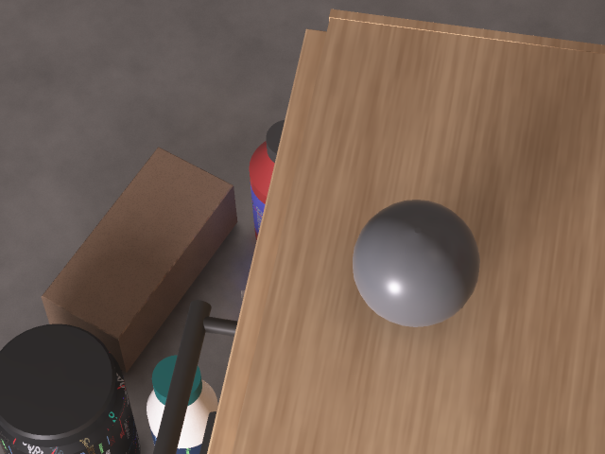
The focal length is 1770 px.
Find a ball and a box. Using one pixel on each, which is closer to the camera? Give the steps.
Ball: pixel (416, 263), depth ≈ 76.0 cm
Box: pixel (143, 255), depth ≈ 122.7 cm
Comparison: 76.0 < 122.7
Closer: ball
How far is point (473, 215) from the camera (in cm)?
83.4
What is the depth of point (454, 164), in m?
0.850
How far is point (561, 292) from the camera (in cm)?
81.2
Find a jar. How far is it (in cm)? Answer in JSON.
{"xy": [63, 395], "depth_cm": 109.4}
